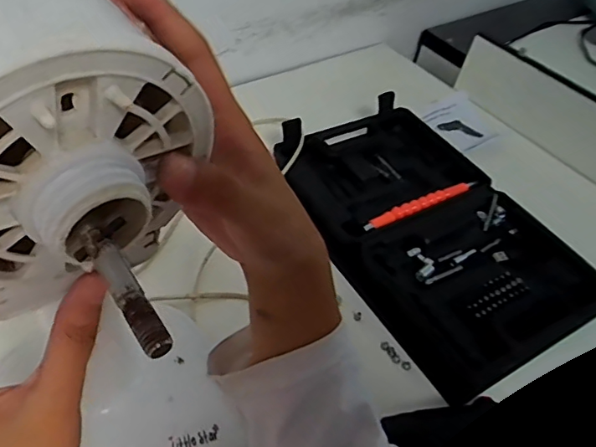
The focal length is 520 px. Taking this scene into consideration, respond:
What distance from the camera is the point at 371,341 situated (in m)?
0.493

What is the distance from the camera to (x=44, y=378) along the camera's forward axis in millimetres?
196

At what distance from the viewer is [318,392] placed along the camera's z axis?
0.984 feet

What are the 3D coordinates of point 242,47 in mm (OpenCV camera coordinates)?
(-78, -245, 713)

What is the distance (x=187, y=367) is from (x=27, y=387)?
21.5cm

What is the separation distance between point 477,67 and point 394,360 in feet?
1.583

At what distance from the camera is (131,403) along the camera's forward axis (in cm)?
37.2

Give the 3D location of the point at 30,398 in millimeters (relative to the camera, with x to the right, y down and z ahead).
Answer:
(-103, 67, 192)

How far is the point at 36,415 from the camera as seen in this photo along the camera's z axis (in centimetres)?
19.1

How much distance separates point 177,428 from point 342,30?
2.139 feet

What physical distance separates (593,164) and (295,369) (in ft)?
1.913

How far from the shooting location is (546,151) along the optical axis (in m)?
0.747

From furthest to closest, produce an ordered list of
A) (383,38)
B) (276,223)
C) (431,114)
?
(383,38), (431,114), (276,223)

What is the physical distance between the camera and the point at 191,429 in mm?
370

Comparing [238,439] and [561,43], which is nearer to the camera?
[238,439]

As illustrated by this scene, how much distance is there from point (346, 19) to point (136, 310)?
762 mm

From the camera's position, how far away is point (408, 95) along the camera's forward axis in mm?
770

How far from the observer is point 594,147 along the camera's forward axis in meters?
0.696

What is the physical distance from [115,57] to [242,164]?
9.7cm

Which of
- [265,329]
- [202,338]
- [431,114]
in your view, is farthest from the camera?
[431,114]

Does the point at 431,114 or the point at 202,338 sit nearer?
the point at 202,338

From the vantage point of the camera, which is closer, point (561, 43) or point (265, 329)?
point (265, 329)

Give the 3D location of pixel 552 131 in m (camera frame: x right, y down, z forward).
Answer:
(0.346, -0.126, 0.730)
